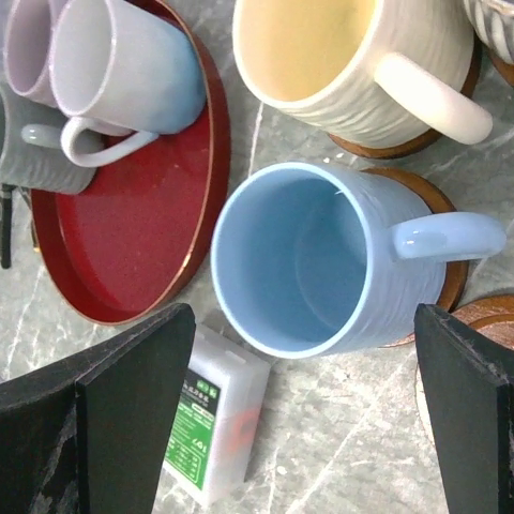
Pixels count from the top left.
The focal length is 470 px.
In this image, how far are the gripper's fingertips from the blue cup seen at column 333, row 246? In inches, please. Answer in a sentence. From the end effector fingertips to the blue cup seen at column 333, row 246 it is 5.9 in.
